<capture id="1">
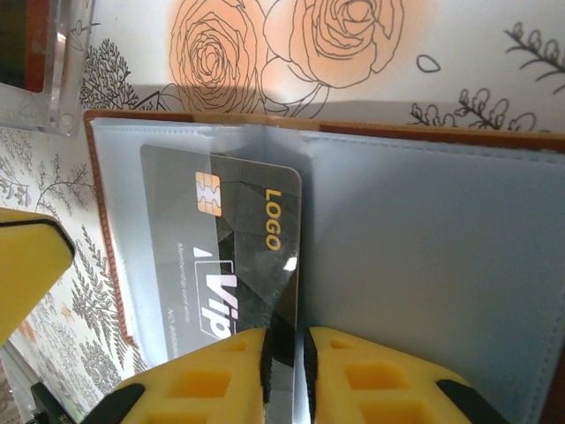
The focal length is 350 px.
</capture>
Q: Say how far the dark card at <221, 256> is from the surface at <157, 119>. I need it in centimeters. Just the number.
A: 5.1
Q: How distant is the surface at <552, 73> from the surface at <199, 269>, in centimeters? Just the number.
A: 9.2
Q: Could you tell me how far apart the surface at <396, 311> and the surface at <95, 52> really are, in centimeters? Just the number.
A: 14.2
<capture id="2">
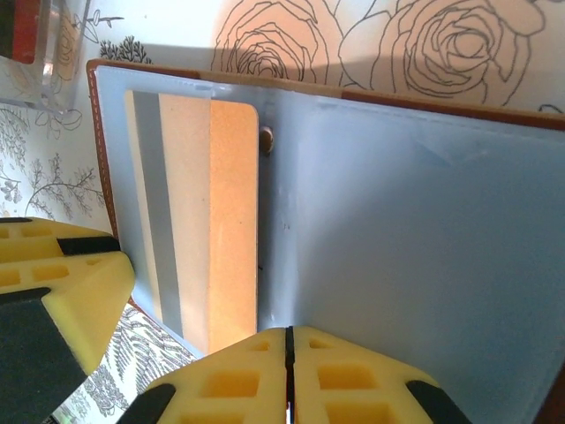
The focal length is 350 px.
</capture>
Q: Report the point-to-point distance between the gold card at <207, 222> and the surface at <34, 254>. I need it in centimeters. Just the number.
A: 8.0
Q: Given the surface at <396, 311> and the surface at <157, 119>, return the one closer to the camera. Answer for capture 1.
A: surface at <396, 311>
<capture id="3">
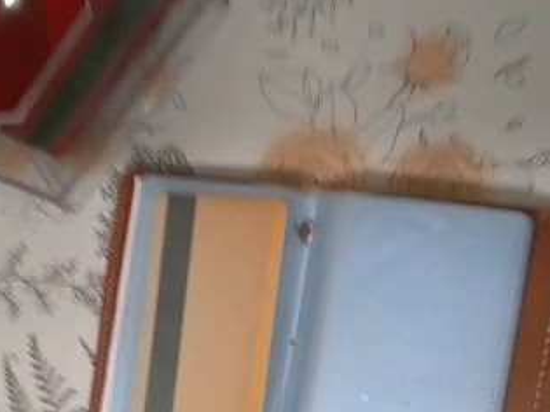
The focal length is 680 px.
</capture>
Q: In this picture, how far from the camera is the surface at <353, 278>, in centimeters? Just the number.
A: 20.8
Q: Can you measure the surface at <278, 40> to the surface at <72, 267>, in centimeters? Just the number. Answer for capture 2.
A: 9.9
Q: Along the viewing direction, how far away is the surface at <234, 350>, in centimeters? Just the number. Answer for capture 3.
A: 22.3
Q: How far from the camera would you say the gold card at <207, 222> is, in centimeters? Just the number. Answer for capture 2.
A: 9.4
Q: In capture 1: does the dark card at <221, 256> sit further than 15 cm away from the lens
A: No
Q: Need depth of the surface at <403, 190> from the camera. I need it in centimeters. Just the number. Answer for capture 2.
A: 6.2
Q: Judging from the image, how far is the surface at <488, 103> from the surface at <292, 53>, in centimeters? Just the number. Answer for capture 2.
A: 4.3
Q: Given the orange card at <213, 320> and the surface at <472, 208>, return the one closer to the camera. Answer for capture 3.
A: surface at <472, 208>
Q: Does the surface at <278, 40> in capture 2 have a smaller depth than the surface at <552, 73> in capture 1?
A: No
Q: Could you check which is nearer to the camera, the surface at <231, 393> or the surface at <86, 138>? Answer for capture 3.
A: surface at <231, 393>
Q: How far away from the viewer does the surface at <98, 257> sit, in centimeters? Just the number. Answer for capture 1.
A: 18.7
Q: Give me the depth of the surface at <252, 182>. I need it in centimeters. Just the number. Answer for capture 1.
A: 8.0
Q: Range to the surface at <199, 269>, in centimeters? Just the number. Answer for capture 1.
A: 10.3
